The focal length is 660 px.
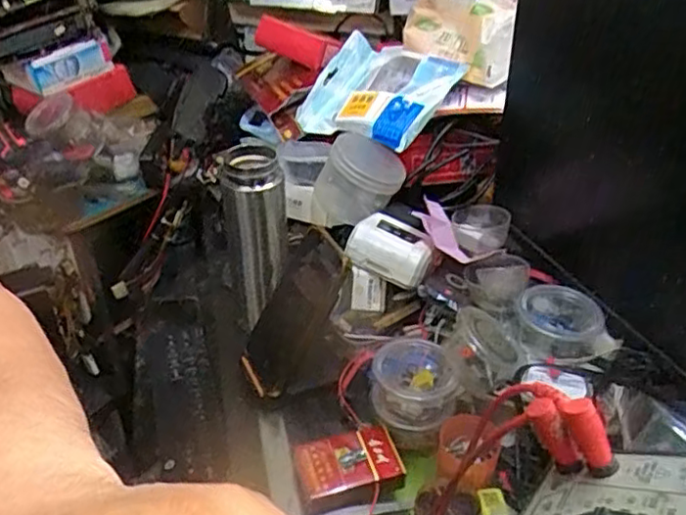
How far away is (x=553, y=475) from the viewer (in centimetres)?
24.9

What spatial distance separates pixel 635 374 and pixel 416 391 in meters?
0.198

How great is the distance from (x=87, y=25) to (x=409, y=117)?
24.57 inches

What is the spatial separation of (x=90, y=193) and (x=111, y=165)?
55mm

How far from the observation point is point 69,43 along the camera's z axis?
1.039m

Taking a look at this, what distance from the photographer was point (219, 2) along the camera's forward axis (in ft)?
3.517

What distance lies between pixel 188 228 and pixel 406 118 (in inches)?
17.76

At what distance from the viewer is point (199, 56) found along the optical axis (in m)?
1.091

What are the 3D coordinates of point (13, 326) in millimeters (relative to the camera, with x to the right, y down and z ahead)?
(-170, 36, 341)

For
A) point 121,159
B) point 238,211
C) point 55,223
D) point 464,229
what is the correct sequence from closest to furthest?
1. point 238,211
2. point 464,229
3. point 55,223
4. point 121,159

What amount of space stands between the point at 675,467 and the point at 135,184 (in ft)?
3.111

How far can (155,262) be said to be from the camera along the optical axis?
1025mm

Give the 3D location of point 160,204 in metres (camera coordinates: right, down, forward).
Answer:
(-0.289, -0.085, 1.047)

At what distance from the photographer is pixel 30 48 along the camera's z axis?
1.011 meters

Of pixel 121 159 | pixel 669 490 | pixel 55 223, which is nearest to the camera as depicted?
pixel 669 490

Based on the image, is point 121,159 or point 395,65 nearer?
point 395,65

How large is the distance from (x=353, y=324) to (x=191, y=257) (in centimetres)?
42.2

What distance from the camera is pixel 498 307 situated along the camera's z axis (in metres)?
0.650

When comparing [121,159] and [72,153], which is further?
[121,159]

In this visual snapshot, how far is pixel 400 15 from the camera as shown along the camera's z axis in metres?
0.857

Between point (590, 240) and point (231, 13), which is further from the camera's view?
point (231, 13)

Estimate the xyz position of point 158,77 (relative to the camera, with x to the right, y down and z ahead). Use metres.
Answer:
(-0.312, -0.303, 1.114)

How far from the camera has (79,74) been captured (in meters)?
1.052
